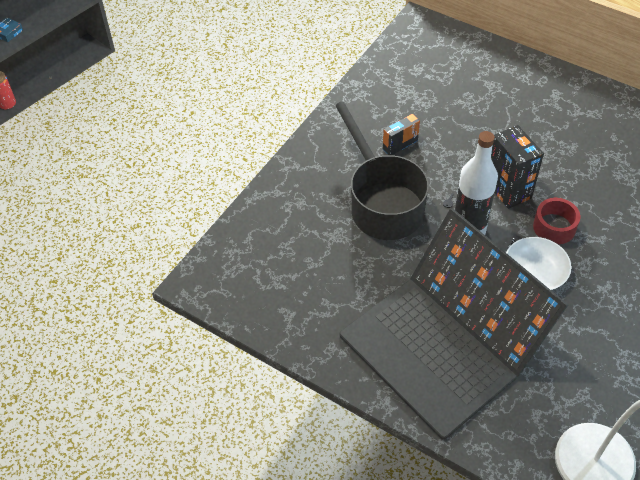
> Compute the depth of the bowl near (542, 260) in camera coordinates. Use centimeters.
196
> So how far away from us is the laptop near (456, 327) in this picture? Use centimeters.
186
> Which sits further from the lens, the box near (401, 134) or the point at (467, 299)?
box near (401, 134)
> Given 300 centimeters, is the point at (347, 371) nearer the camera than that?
yep
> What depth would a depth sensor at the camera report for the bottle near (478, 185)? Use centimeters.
185
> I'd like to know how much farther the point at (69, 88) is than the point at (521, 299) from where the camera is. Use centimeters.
185
